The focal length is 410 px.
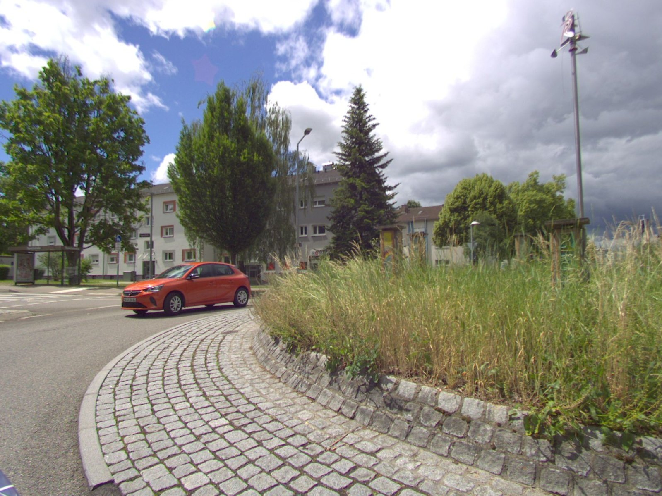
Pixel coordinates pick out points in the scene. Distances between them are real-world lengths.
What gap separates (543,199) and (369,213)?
4240cm

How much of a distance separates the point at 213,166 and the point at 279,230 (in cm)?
1326

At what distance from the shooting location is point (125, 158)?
2947 centimetres

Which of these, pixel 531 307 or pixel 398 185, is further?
pixel 398 185

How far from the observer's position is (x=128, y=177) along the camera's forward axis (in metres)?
28.6

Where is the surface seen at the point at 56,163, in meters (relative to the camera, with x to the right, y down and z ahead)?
(-19.83, -5.92, 28.27)

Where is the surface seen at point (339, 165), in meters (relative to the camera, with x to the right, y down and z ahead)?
(0.67, -6.69, 34.76)

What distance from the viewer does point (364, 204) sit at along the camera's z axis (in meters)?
31.9

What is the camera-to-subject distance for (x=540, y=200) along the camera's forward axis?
6395cm

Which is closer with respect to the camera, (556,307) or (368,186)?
(556,307)

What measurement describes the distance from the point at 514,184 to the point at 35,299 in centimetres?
6848

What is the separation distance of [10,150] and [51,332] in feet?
81.6

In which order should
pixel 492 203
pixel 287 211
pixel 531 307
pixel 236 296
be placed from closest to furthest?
pixel 531 307 < pixel 236 296 < pixel 287 211 < pixel 492 203

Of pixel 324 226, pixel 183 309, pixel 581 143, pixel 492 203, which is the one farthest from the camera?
pixel 492 203

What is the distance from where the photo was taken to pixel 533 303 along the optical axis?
3445 mm

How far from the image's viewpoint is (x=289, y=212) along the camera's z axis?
32.0m

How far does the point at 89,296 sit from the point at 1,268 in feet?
138

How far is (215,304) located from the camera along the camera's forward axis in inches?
472

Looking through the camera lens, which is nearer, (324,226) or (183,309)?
(183,309)

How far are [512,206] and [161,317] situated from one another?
49.7m

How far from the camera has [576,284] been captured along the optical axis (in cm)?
350

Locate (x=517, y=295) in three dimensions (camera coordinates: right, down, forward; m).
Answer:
(1.57, 0.39, 3.63)

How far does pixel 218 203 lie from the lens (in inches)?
745
